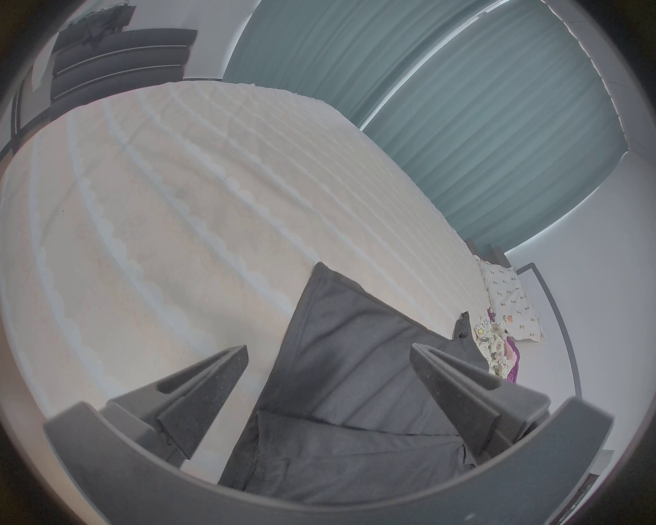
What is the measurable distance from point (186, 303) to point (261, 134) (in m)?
0.34

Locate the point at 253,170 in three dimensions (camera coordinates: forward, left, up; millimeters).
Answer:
(237, 112, 138)

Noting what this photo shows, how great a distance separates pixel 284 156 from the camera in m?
0.30

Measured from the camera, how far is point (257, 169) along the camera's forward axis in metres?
0.24

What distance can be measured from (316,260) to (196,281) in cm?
13.8

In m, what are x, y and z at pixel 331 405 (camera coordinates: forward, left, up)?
(0.136, -0.004, -0.132)

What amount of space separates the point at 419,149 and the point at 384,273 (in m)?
1.38

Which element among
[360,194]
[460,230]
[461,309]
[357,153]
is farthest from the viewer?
[460,230]

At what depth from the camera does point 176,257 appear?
129mm

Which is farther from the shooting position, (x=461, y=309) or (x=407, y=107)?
(x=407, y=107)

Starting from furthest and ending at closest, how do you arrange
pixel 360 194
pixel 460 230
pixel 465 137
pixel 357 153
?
pixel 460 230, pixel 465 137, pixel 357 153, pixel 360 194

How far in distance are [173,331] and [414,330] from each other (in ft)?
1.04

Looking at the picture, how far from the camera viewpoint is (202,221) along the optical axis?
0.523 feet

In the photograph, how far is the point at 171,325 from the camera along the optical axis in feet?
0.34

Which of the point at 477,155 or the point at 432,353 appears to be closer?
the point at 432,353

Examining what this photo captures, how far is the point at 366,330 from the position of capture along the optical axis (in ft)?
0.67

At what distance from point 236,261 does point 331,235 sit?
0.15 metres

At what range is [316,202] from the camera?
28.8cm

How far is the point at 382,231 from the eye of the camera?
1.222 feet

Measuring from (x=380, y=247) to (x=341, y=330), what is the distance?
20.4 cm

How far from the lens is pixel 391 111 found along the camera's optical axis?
103.0 centimetres

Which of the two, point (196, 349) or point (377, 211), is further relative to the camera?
point (377, 211)

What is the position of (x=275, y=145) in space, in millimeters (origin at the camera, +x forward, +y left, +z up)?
(308, 104, 233)
